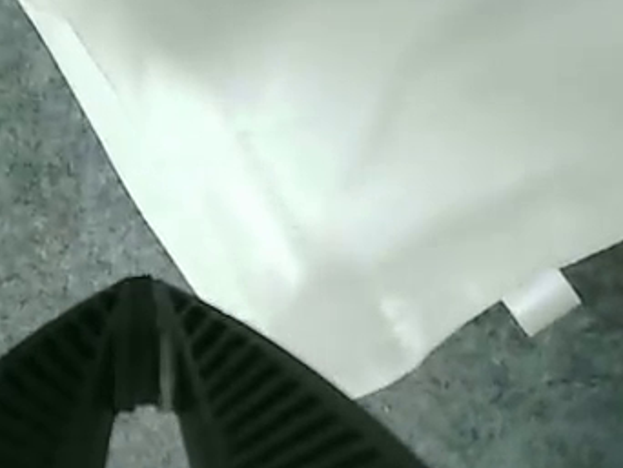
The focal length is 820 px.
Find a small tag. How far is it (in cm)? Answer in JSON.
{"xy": [541, 303], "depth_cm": 19.4}
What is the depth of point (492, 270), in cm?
19.1
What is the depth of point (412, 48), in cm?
17.4
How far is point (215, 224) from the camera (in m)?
0.188
